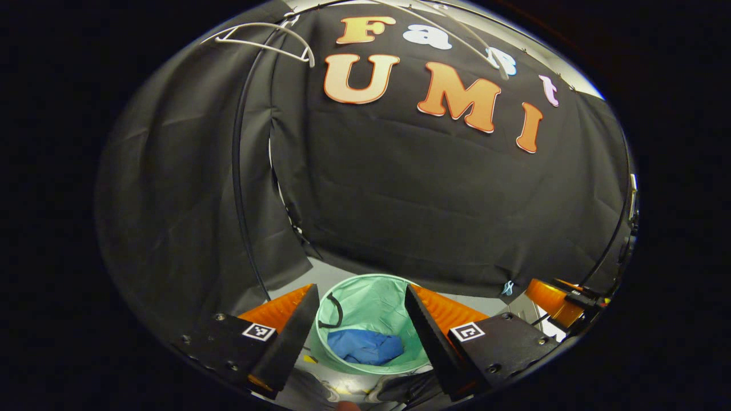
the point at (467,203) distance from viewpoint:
74 cm
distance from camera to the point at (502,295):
87 cm
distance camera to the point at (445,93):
55 cm
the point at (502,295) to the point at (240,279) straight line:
164 cm
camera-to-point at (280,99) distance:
63 cm
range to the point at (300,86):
62 cm
